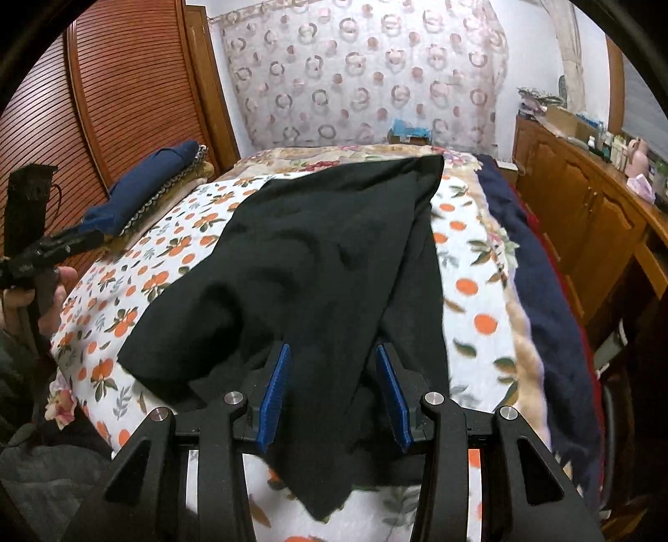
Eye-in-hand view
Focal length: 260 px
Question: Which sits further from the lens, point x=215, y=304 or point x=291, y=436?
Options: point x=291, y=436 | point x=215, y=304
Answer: point x=215, y=304

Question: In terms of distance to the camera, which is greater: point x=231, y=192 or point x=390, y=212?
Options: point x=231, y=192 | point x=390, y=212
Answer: point x=231, y=192

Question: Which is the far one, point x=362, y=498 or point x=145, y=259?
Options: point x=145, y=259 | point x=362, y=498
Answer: point x=145, y=259

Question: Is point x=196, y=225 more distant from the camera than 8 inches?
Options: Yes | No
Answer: Yes

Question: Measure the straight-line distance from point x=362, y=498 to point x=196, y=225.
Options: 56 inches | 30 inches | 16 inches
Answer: 16 inches

